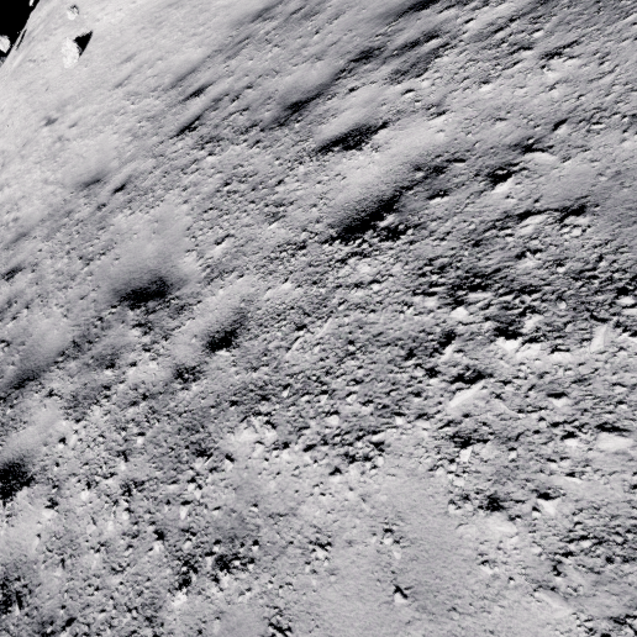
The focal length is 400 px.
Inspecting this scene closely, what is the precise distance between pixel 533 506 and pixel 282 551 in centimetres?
113

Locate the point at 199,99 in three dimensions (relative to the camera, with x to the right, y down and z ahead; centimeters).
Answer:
(-185, -339, 598)

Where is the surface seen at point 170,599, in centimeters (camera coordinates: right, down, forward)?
(-78, 147, 206)

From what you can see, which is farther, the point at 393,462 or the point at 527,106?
the point at 527,106

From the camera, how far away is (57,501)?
2876 millimetres

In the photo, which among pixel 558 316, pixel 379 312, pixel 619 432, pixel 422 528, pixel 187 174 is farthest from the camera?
pixel 187 174

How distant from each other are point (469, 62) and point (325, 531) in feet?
11.4

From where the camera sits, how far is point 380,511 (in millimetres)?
1778

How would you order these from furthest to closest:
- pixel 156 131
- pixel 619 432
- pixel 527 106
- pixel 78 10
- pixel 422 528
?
pixel 78 10 → pixel 156 131 → pixel 527 106 → pixel 422 528 → pixel 619 432

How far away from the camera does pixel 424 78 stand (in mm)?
3340

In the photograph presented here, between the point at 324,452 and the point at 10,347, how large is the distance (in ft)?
15.0

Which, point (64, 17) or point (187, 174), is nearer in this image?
point (187, 174)

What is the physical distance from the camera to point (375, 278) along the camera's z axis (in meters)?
2.51

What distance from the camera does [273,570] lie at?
1882 millimetres

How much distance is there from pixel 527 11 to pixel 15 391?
19.1ft

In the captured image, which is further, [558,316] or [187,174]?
[187,174]

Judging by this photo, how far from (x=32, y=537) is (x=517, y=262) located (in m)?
3.70

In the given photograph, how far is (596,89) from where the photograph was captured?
2.40m

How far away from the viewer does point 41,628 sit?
7.71 ft

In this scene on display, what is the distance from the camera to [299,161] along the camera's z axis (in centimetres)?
365

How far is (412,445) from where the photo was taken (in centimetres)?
186

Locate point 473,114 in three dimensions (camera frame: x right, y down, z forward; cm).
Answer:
(109, -145, 283)

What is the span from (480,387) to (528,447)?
1.02ft
